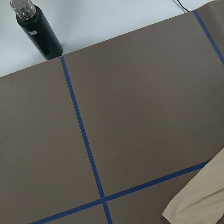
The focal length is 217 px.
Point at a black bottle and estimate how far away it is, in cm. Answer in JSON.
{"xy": [38, 31], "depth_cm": 57.9}
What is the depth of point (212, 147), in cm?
50.3
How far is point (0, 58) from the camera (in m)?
0.747
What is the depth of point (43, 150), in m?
0.539
